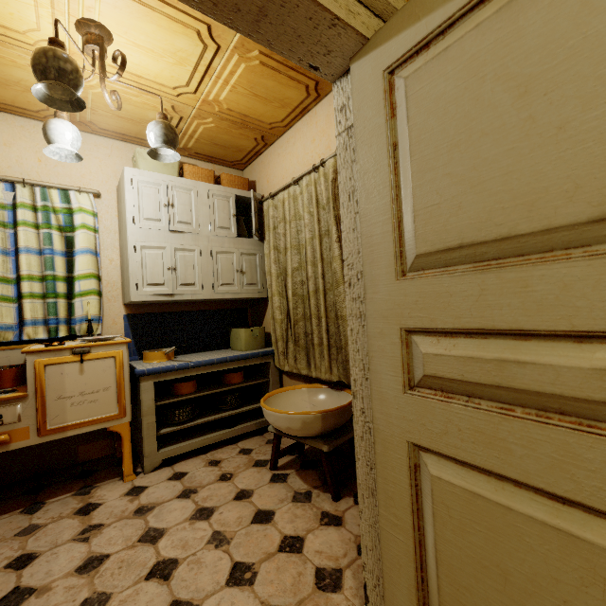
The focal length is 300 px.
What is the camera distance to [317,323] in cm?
252

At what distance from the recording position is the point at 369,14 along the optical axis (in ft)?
3.41

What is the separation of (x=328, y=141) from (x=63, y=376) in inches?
103

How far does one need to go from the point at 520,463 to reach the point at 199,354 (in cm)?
278

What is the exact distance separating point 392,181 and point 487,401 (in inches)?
28.2

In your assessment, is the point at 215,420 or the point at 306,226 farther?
the point at 215,420

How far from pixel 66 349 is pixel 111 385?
387mm

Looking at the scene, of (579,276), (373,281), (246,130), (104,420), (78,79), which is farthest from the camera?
(246,130)

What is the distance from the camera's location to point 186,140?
298 cm

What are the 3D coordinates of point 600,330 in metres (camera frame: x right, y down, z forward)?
(0.60, 0.06, 0.61)

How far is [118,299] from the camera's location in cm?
284

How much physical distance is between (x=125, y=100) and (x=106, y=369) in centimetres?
209

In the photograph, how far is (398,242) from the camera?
39.0 inches

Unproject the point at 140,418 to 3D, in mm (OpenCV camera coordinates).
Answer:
(-1279, 906, 2387)

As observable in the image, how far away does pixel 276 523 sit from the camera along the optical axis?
68.1 inches

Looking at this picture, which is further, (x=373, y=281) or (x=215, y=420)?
(x=215, y=420)

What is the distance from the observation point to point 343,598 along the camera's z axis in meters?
1.26

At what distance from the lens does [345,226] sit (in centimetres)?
121

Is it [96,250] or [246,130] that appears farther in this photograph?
[246,130]

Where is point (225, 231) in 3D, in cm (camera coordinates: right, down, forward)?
(-77, -71, 301)

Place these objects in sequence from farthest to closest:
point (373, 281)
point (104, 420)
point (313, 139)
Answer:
point (313, 139) > point (104, 420) > point (373, 281)

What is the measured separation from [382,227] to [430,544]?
3.33 ft

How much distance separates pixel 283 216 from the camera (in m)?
2.81
